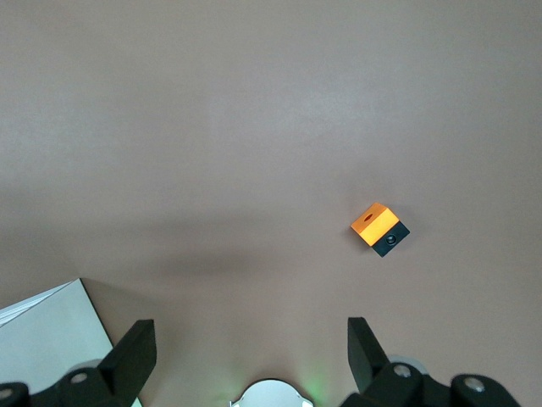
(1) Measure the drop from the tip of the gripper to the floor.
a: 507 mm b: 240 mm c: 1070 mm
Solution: a
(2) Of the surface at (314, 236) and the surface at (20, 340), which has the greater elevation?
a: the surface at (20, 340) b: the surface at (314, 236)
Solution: a
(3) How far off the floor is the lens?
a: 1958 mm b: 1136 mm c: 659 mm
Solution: c
